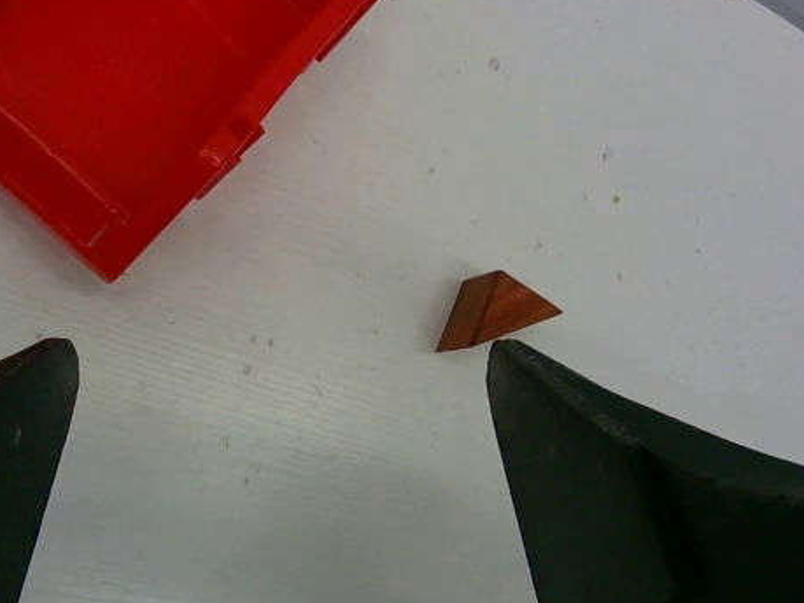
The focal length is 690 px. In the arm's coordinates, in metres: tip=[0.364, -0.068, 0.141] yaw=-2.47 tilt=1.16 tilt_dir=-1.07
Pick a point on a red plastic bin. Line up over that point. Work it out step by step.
Red plastic bin: pixel (97, 16)
Where the gripper would land: (155, 428)
Gap right in the image ≈ -0.039 m
Gap up in the image ≈ 0.171 m
Image right, in the arm's axes = (cos(yaw), sin(yaw)) = (cos(-2.47), sin(-2.47)) = (-0.783, -0.622)
Image up, in the arm's axes = (-sin(yaw), cos(yaw)) = (0.622, -0.783)
Move = gap right × image right + gap up × image up = -0.039 × (-0.783, -0.622) + 0.171 × (0.622, -0.783) = (0.137, -0.110) m
Goal = tip + move = (0.364, -0.068) + (0.137, -0.110) = (0.501, -0.178) m
Length of the move = √(0.137² + (-0.110)²) = 0.176 m
Lined up before moving (within 0.02 m)? 0.176 ≥ 0.02, so no
